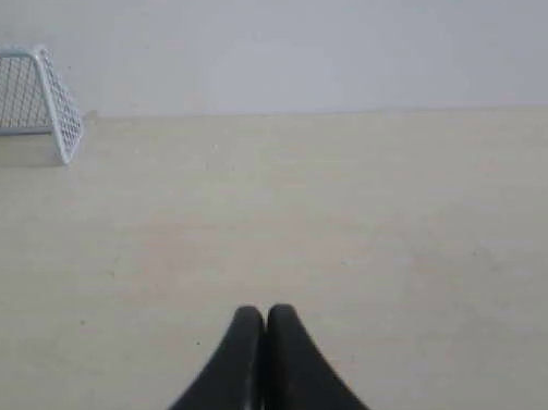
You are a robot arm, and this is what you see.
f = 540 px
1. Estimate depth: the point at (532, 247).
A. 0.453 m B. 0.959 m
A.
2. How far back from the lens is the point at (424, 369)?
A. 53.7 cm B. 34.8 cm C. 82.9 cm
B.
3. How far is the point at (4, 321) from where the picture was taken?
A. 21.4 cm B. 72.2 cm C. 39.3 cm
C.
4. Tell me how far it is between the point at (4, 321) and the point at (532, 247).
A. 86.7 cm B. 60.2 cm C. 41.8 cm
C.
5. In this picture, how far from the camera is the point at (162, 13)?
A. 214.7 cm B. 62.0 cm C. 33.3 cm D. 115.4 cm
B.
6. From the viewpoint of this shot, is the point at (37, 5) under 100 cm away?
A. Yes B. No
A.
